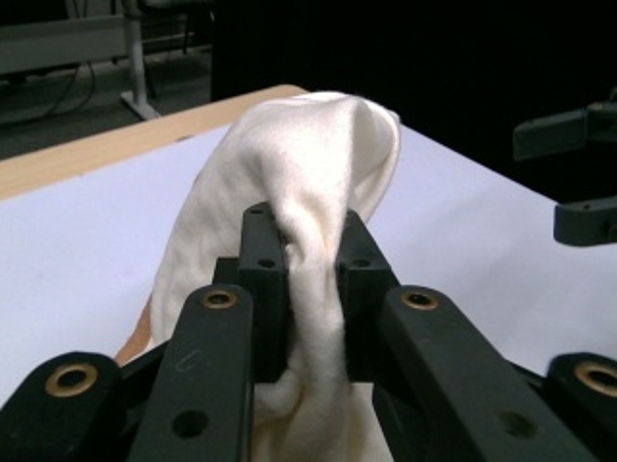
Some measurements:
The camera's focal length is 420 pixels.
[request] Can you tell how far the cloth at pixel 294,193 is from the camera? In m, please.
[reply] 0.099 metres
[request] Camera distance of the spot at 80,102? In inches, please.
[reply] 68.3 inches
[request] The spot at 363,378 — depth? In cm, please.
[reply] 8.8 centimetres
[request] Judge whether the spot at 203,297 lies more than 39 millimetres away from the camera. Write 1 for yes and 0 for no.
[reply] 1
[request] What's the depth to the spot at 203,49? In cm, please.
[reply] 237.5 centimetres
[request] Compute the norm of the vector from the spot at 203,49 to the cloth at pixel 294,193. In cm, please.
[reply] 258.0 centimetres
